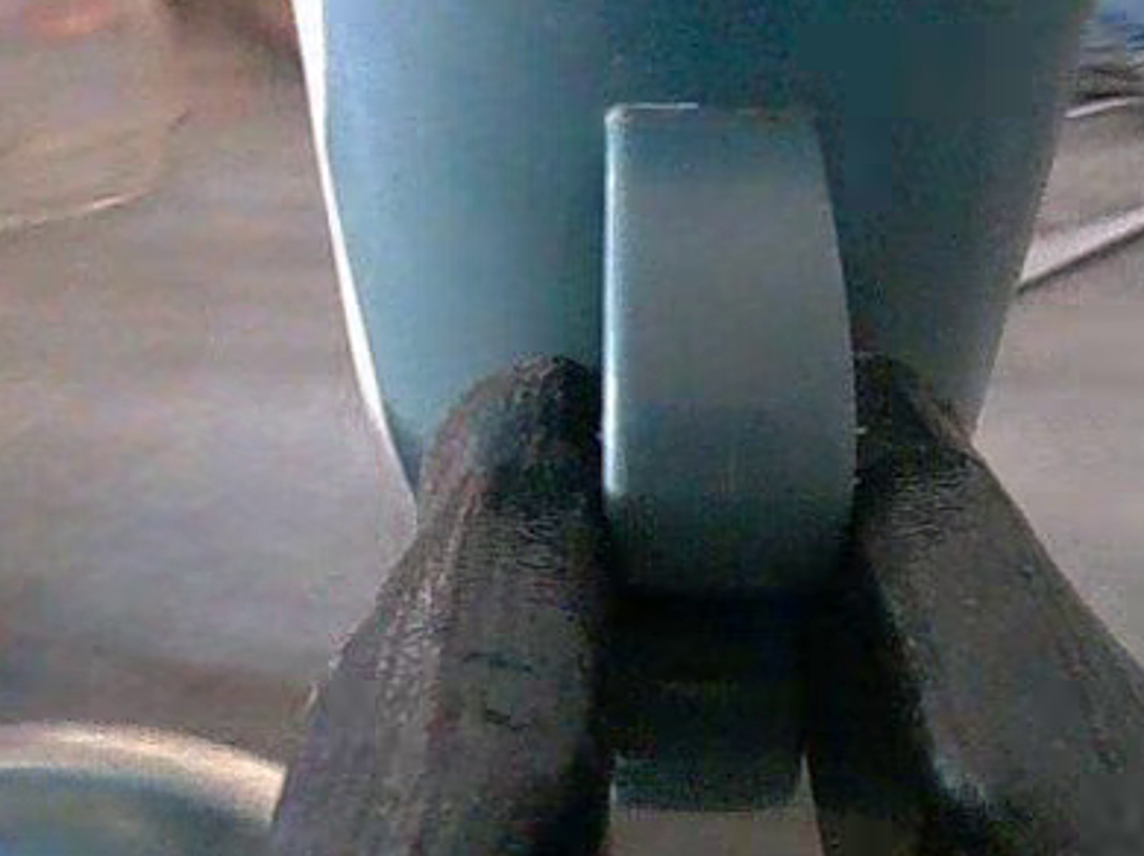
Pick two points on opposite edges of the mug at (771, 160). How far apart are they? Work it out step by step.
True size: about 6.4 cm
Endpoints: (312, 112), (1038, 188)
Apparent size = sqrt((1038 - 312)^2 + (188 - 112)^2) = 730 px
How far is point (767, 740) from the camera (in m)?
0.078
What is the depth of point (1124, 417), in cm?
18.4
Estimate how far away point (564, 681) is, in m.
0.058
